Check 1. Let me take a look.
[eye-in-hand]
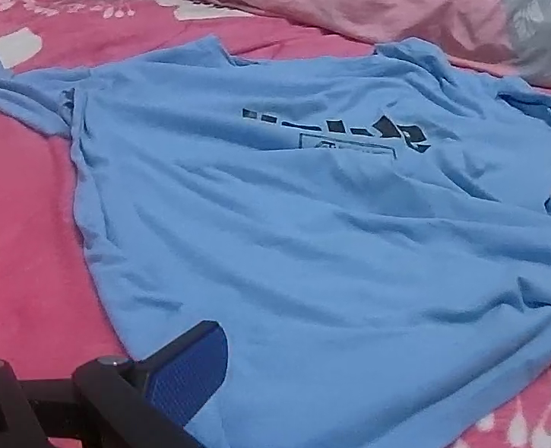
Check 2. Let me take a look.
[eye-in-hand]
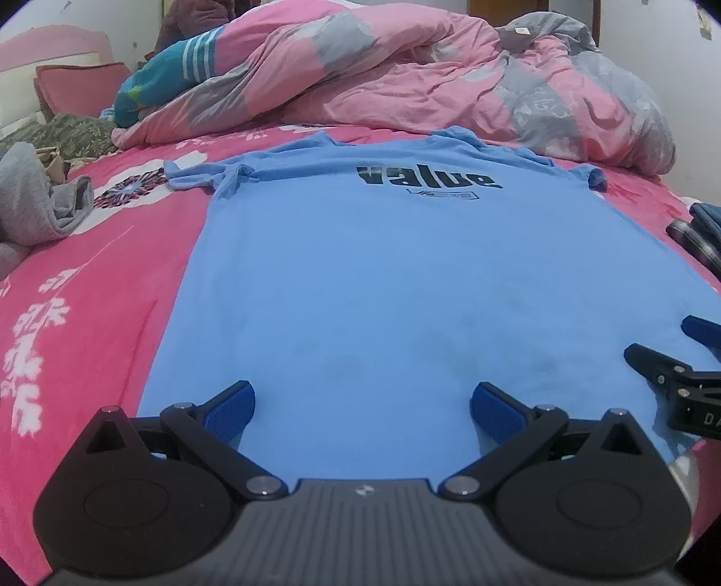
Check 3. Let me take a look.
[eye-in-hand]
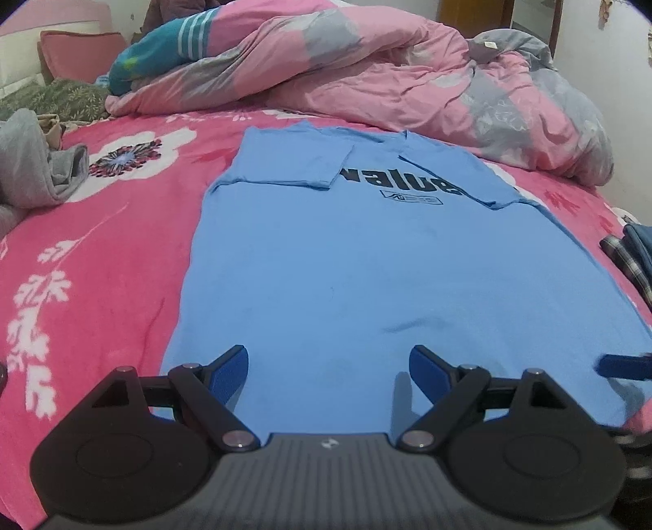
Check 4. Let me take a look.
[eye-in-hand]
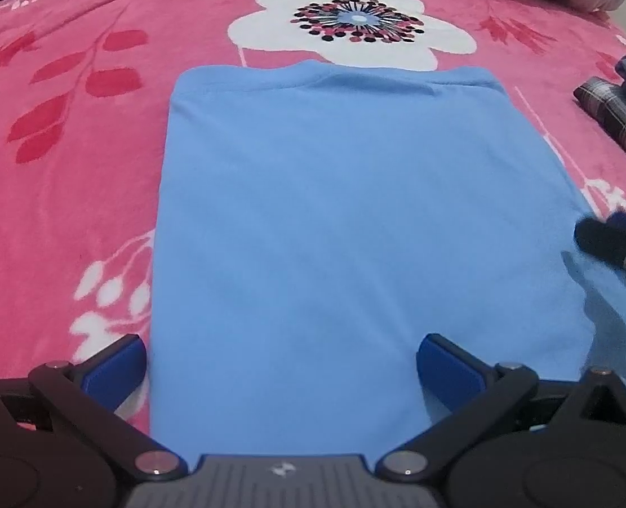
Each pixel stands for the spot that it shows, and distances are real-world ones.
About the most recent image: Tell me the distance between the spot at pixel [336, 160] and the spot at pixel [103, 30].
Around 31.7 cm, point to point.
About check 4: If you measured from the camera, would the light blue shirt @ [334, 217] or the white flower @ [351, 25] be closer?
It's the light blue shirt.
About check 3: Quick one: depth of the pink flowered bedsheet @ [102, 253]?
Roughly 20.9 cm.
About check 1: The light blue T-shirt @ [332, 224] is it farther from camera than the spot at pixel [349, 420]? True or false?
True.
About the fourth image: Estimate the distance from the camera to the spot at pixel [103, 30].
I'd estimate 34.4 cm.
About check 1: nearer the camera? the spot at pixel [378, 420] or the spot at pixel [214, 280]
It looks like the spot at pixel [378, 420] is nearer.
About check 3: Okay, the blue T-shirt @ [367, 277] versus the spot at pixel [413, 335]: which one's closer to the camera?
Pretty sure it's the spot at pixel [413, 335].
